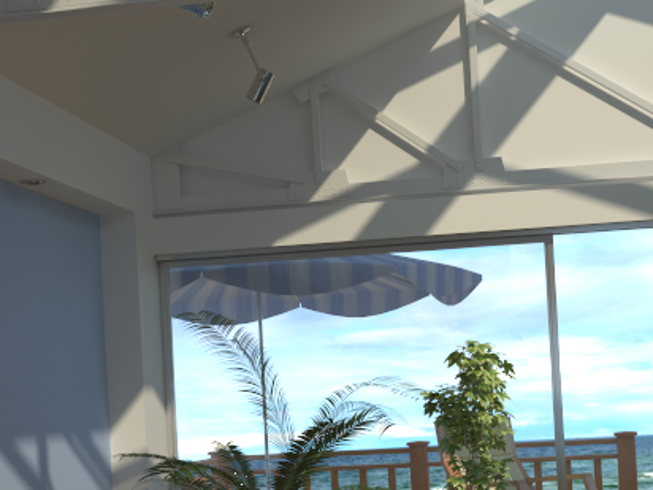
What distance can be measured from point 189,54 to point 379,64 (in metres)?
1.53

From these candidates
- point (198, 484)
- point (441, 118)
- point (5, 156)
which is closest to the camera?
point (5, 156)

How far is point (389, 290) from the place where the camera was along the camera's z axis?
7.74 metres

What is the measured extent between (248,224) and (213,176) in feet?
1.23

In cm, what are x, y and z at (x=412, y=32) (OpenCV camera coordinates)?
(47, -116, 783)

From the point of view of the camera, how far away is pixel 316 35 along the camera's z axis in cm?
718

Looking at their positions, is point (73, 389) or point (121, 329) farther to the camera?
point (121, 329)

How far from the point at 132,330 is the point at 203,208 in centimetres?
83

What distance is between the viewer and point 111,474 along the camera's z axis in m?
7.46

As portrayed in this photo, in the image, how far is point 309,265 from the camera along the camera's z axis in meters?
7.83

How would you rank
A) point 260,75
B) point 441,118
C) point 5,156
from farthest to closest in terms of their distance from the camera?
point 441,118, point 260,75, point 5,156

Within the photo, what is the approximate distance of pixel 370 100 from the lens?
7836mm

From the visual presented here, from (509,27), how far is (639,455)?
23.6 feet

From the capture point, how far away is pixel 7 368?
6185 millimetres

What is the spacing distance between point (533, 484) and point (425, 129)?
2.02 m

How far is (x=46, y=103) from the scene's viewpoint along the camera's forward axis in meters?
6.39

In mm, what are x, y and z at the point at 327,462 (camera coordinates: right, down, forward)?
(4, 1199, 7700)

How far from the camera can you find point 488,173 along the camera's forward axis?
763cm

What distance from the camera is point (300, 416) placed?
7750 millimetres

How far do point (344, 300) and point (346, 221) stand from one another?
0.44 m

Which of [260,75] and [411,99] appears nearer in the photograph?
[260,75]

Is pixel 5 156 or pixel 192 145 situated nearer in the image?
pixel 5 156

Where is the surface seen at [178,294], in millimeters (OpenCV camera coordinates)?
(-836, 279, 7935)
